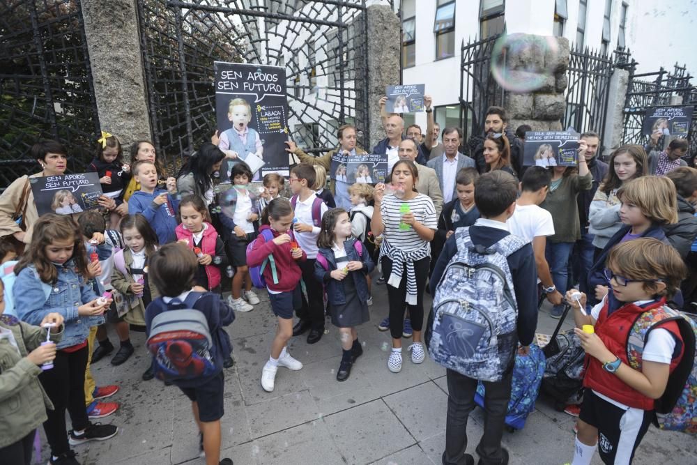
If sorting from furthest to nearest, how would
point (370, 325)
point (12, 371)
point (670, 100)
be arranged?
point (670, 100)
point (370, 325)
point (12, 371)

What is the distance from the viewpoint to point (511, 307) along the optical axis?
1968 millimetres

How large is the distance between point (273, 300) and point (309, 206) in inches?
41.6

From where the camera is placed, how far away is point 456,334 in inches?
75.8

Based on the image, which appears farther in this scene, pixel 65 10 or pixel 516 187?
pixel 65 10

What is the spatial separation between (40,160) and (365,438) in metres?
3.77

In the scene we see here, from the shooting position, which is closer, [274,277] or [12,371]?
[12,371]

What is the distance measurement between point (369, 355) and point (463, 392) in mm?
1581

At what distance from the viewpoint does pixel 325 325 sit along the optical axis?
4305mm

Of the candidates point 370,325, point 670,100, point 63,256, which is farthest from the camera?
point 670,100

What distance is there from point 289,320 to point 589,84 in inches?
336

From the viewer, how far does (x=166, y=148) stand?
4945 millimetres

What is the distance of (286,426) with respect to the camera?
2734 millimetres

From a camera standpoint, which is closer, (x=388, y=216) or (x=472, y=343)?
(x=472, y=343)

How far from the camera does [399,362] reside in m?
3.35

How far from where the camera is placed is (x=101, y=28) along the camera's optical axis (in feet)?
14.0

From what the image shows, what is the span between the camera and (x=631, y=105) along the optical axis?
10.3 meters

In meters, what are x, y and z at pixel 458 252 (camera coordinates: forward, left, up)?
(2.08, -0.61, -0.11)

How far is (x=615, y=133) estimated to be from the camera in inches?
375

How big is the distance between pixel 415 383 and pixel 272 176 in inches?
100

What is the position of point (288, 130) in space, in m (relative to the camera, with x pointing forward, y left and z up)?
(5.21, 0.83, 1.43)

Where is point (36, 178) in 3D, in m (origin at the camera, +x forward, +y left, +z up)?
(3.26, 2.72, 0.47)

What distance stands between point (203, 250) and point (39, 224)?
131 cm
